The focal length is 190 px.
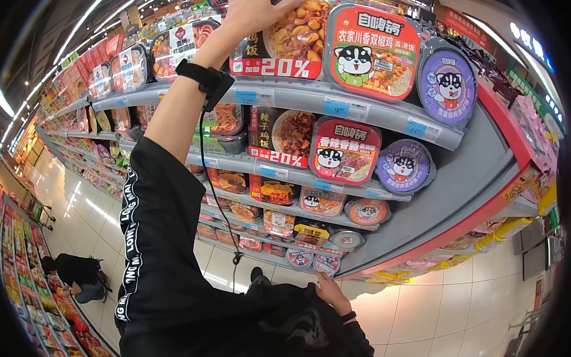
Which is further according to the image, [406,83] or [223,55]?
[406,83]

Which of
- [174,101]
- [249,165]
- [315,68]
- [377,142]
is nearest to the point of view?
[174,101]

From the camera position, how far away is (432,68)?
0.697ft

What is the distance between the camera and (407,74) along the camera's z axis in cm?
23.5

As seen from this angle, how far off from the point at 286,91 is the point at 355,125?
6.62 inches

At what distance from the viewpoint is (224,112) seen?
43.9 cm

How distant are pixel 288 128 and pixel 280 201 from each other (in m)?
0.34

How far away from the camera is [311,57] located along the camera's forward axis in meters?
0.28

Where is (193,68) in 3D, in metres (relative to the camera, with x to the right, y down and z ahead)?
(-0.120, -0.147, 0.204)

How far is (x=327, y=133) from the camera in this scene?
0.41 metres

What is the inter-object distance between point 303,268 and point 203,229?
2.814 feet

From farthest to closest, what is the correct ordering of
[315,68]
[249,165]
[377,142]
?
[249,165] > [377,142] > [315,68]

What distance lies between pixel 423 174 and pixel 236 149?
526 mm

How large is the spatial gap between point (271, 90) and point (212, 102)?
0.11 meters

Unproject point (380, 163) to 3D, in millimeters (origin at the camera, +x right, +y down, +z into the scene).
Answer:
(236, -38, 437)

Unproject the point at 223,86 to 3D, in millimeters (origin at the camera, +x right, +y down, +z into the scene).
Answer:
(-97, -146, 271)

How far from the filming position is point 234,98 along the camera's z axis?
0.34 meters

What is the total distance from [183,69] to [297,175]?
0.39 metres

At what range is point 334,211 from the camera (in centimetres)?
67.4

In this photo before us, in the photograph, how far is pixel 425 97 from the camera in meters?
0.25

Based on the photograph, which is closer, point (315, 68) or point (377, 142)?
point (315, 68)

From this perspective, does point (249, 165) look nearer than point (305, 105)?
No

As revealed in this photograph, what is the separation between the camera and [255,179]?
692 mm
